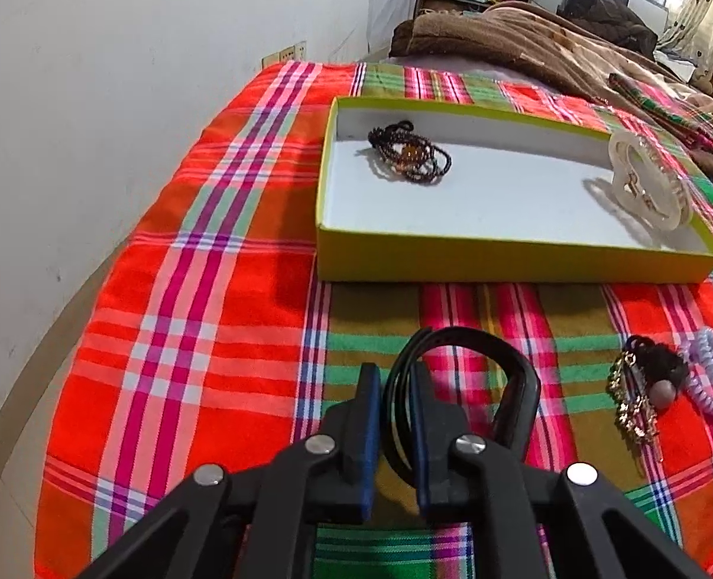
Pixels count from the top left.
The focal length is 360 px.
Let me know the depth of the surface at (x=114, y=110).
I'd say 58.0 cm.

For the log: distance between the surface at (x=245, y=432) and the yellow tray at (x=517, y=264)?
Just about 14.1 cm.

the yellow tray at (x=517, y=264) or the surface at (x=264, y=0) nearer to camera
That's the yellow tray at (x=517, y=264).

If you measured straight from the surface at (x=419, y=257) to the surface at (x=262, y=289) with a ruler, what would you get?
~7.6 cm

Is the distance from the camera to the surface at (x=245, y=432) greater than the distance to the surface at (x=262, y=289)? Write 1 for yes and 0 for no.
0

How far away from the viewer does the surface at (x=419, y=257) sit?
Somewhere near 15.8 cm.

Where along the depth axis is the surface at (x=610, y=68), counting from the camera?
Close to 67.7 cm.

